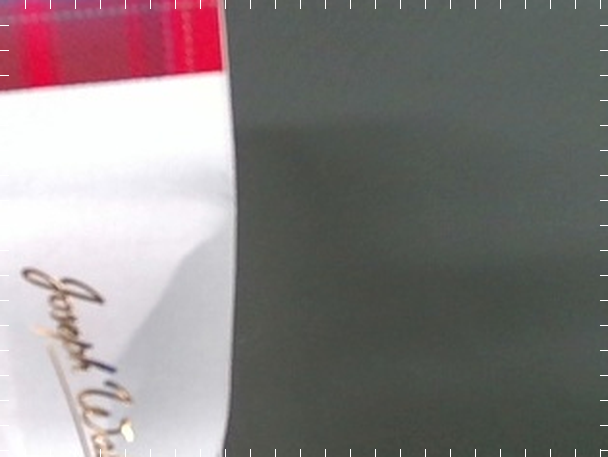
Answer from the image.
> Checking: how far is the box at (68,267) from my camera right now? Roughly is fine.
9 centimeters
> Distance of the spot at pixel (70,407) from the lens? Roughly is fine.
9 centimeters
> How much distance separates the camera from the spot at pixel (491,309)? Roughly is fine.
30 centimeters
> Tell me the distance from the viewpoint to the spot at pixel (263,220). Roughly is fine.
28 centimeters
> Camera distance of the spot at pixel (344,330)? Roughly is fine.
29 centimeters
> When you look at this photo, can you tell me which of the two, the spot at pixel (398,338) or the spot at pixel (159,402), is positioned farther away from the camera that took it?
The spot at pixel (398,338)
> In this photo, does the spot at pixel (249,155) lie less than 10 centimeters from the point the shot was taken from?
No
